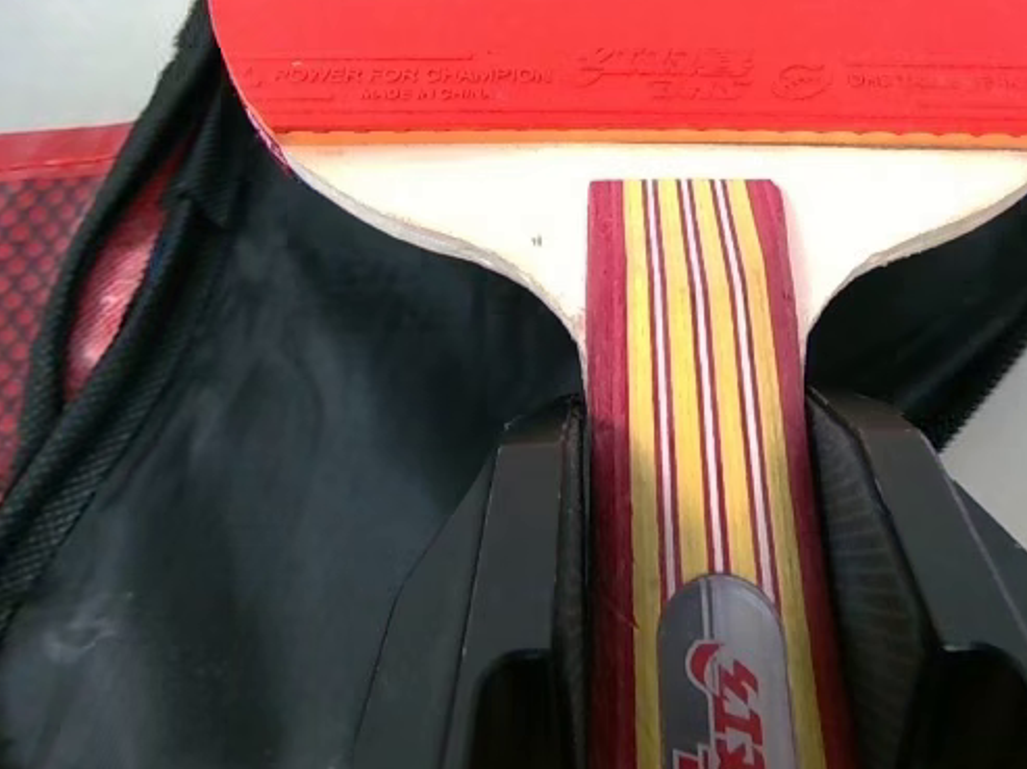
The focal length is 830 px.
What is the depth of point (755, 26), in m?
0.120
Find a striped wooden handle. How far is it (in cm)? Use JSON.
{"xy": [719, 713], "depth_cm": 7.0}
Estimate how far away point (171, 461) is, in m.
0.140
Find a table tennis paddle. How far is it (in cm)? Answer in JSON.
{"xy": [530, 57], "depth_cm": 11.9}
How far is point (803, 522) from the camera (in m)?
0.081
